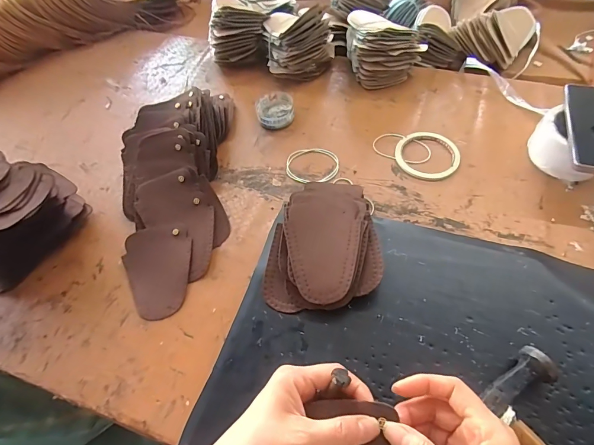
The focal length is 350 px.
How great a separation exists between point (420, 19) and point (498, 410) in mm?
679

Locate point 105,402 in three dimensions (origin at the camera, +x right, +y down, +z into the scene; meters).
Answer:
(-0.207, 0.194, 0.381)

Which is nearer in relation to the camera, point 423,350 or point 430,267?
point 423,350

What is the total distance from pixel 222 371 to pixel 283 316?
8.5 cm

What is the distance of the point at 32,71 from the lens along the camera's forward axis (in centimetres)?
76.4

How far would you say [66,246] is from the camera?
493 millimetres

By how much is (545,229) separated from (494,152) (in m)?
0.138

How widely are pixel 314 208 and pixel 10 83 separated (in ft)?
2.443

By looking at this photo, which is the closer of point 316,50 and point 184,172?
point 184,172

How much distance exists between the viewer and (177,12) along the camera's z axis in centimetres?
88.0

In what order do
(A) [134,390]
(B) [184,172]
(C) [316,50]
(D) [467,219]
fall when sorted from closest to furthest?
1. (A) [134,390]
2. (D) [467,219]
3. (B) [184,172]
4. (C) [316,50]

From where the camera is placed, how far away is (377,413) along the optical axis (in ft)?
0.880

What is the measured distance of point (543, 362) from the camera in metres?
0.306

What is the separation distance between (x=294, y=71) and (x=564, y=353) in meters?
0.575

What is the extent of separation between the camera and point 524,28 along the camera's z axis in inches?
25.79

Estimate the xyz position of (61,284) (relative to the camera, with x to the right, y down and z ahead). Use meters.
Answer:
(-0.306, 0.081, 0.463)

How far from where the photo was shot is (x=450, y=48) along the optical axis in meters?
0.638

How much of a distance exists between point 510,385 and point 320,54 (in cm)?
58.4

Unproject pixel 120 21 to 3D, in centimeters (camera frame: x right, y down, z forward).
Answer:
(-39.6, -45.4, 79.3)

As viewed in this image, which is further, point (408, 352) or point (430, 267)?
point (430, 267)

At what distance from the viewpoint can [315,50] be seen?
2.062ft

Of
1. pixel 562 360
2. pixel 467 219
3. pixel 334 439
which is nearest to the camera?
pixel 334 439

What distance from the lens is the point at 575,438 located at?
11.85 inches
